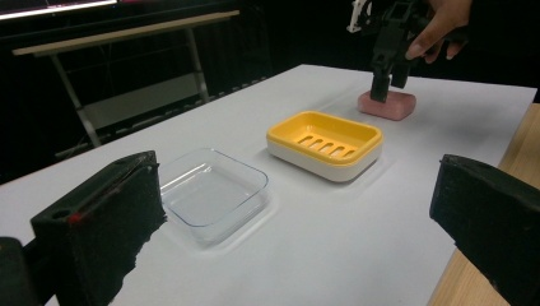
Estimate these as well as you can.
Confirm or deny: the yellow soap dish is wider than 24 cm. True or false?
False.

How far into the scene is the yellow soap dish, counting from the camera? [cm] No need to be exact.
Close to 37 cm.

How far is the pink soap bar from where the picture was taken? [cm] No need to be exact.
Close to 41 cm.

